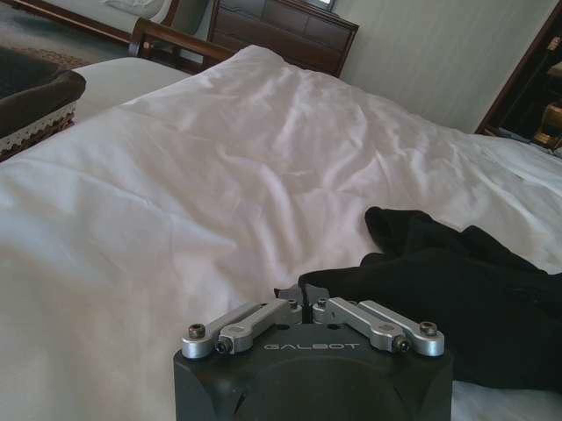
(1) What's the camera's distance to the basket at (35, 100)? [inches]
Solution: roughly 15.3 inches
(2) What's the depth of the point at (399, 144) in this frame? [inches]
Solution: roughly 36.3 inches
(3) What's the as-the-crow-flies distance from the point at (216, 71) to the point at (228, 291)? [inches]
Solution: roughly 29.0 inches
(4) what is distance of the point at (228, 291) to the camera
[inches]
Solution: roughly 11.4 inches
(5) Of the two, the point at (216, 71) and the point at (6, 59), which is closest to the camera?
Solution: the point at (6, 59)
